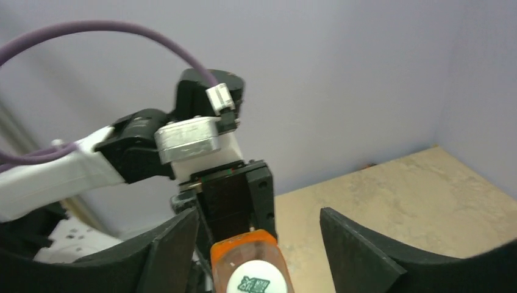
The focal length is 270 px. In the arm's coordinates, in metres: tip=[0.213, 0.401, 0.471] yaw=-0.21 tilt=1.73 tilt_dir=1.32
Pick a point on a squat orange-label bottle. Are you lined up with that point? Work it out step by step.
Squat orange-label bottle: pixel (264, 268)
Spot straight below the gripper: (270, 252)
Error right in the image ≈ 0.000 m
Error up in the image ≈ -0.023 m
Image right, in the arm's axes = (cos(yaw), sin(yaw)) = (cos(-0.21), sin(-0.21)) = (0.978, -0.208)
Image up, in the arm's axes = (-sin(yaw), cos(yaw)) = (0.208, 0.978)
Move = error right * image right + error up * image up = 0.000 * (0.978, -0.208) + (-0.023) * (0.208, 0.978) = (-0.005, -0.022) m
Goal = tip + move = (0.213, 0.401) + (-0.005, -0.022) = (0.208, 0.379) m
Length of the move = sqrt((-0.005)^2 + (-0.022)^2) = 0.023 m
Lined up (within 0.02 m)? 0.023 >= 0.02, so no
